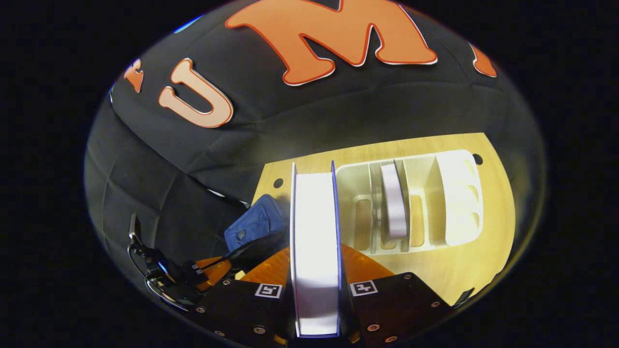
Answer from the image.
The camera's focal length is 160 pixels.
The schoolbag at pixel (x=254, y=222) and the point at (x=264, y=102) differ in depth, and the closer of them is the point at (x=264, y=102).
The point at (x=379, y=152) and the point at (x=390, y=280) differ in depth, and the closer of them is the point at (x=390, y=280).
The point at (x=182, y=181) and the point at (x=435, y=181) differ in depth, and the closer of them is the point at (x=435, y=181).
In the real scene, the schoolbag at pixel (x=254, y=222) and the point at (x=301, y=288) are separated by 464 millimetres, point to point.
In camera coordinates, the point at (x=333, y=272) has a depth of 92 millimetres.
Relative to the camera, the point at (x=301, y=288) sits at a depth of 84 millimetres.
